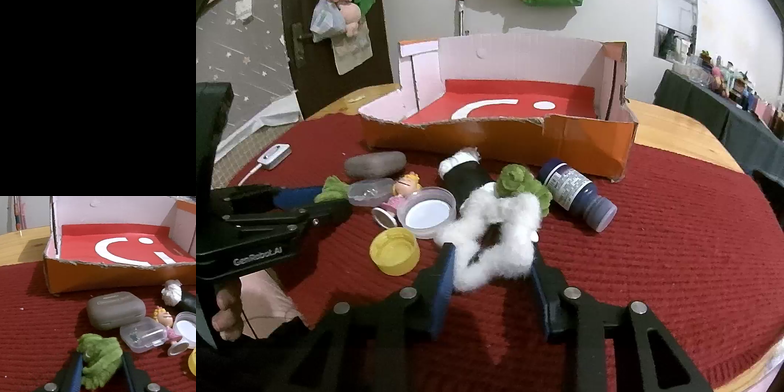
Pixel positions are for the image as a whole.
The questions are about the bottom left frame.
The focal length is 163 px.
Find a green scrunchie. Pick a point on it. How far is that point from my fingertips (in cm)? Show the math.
Where the fingertips would meet: at (101, 357), depth ≈ 13.1 cm
Green scrunchie: at (98, 359), depth ≈ 11.0 cm
Ahead = object depth − fingertip depth = 11.0 − 13.1 = -2.1 cm
Right of the fingertips ≈ -0.2 cm
Down from the fingertips ≈ -0.4 cm
Total distance = √(ahead² + right² + down²) = √((-2.1)² + (-0.2)² + (-0.4)²) = 2.1 cm
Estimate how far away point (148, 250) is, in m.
0.285
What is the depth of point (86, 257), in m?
0.242
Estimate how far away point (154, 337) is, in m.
0.124
